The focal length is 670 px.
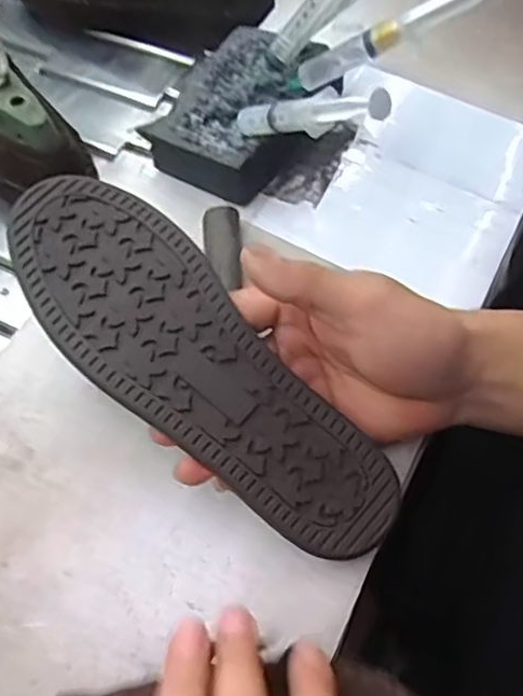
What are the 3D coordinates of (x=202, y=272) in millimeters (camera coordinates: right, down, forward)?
(-29, -37, 339)

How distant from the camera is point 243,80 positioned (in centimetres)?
48.3

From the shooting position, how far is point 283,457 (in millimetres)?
322

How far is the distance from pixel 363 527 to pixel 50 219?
222mm

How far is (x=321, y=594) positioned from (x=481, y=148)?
1.069 feet

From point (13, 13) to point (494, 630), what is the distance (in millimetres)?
714

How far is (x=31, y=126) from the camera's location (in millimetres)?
477

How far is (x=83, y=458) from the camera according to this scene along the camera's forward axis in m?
0.37

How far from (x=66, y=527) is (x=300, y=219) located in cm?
24.4

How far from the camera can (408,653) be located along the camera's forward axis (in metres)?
0.49

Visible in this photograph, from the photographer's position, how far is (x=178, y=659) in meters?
0.24

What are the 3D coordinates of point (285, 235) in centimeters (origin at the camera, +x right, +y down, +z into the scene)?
(1.6, -7.3, 44.8)

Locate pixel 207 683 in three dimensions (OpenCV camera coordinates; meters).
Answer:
(-0.020, 0.124, 0.241)

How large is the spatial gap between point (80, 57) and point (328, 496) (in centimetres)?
53.5

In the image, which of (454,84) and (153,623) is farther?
(454,84)

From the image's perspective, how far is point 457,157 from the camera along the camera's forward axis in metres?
0.47

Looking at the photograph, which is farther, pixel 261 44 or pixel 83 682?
pixel 261 44

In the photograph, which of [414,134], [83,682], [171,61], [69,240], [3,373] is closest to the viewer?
[83,682]

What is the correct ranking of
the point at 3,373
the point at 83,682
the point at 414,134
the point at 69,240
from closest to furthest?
the point at 83,682
the point at 69,240
the point at 3,373
the point at 414,134

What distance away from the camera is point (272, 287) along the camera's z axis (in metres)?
0.30

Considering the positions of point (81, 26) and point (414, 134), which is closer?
point (414, 134)

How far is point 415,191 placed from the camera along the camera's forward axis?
0.46 m

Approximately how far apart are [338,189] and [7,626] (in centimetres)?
33.1
